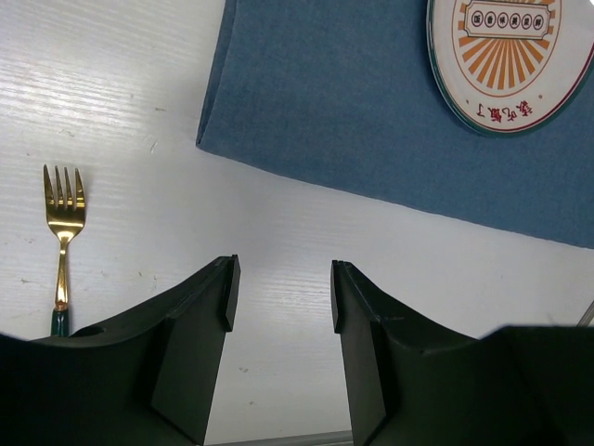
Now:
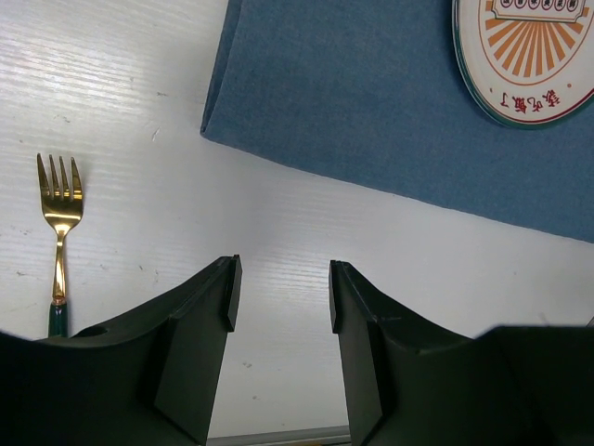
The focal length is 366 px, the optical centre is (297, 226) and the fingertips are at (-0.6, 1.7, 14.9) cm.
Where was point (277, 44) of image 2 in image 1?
[266, 62]
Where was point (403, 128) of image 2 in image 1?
[386, 138]
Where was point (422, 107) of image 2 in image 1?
[404, 118]
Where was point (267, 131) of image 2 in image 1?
[259, 142]
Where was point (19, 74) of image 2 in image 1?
[27, 93]
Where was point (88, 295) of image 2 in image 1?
[89, 301]
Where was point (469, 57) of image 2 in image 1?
[444, 71]
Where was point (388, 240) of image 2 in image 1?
[378, 245]
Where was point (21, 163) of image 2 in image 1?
[28, 174]
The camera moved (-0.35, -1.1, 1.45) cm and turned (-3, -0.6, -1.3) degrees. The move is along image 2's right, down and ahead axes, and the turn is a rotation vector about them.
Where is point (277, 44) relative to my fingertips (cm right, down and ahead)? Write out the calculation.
Match in image 1: (266, 62)
Lens distortion: small
With the camera's turn undone = (266, 62) rotated by (3, 0.6, 1.3) degrees = (273, 38)
Parallax in y = 38 - 44 = -6 px, too small to triangulate
Depth ≈ 24.1 cm
Right of the camera = (x - centre x) * depth / focal length = (277 - 297) * 24.1 / 366 = -1.3 cm
Down from the camera = (y - centre y) * depth / focal length = (44 - 226) * 24.1 / 366 = -12.0 cm
Offset = (right, down, depth) - fingertips = (-1.3, -12.0, 24.1) - (-0.6, 1.7, 14.9) = (-0.7, -13.7, 9.2) cm
If I closed now, would that point be between the fingertips? no
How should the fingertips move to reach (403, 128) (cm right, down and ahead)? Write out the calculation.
Match in image 1: (386, 138)
Lens distortion: small
With the camera's turn undone = (386, 138) rotated by (3, 0.6, 1.3) degrees = (394, 119)
Parallax in x = 394 - 403 = -9 px, too small to triangulate
Depth ≈ 29.3 cm
Right of the camera = (x - centre x) * depth / focal length = (403 - 297) * 29.3 / 366 = 8.5 cm
Down from the camera = (y - centre y) * depth / focal length = (128 - 226) * 29.3 / 366 = -7.8 cm
Offset = (right, down, depth) - fingertips = (8.5, -7.8, 29.3) - (-0.6, 1.7, 14.9) = (9.1, -9.5, 14.4) cm
If I closed now, would that point be between the fingertips? no
